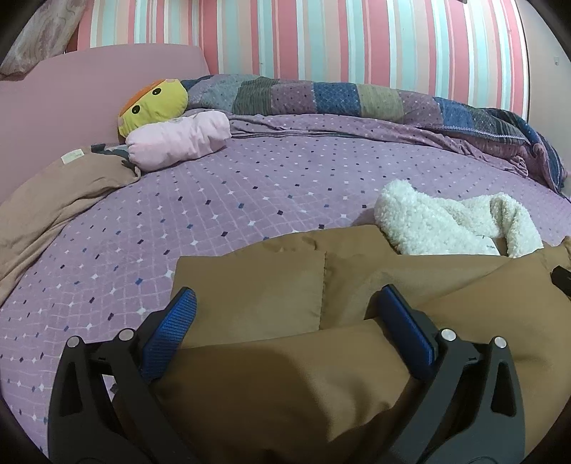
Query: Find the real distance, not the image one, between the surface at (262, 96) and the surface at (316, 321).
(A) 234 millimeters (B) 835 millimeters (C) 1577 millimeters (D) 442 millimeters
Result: (B) 835 millimeters
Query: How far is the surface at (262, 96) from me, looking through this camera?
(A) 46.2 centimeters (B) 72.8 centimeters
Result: (B) 72.8 centimeters
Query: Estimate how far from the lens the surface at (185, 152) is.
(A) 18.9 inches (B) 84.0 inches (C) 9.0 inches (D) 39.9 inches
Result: (A) 18.9 inches
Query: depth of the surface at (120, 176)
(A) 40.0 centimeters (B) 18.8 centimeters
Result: (A) 40.0 centimeters
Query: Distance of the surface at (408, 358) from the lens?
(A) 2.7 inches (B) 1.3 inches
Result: (A) 2.7 inches
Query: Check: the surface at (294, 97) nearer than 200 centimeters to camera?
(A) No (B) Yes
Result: (B) Yes
